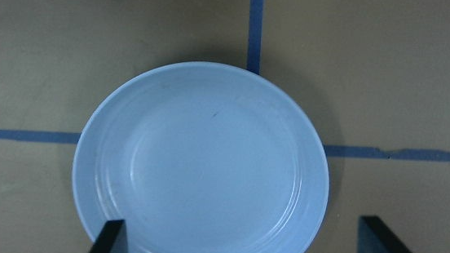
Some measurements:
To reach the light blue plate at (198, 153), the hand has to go left.
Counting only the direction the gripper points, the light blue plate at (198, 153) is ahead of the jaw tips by 14 cm.
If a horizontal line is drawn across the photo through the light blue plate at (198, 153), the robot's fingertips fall below it.
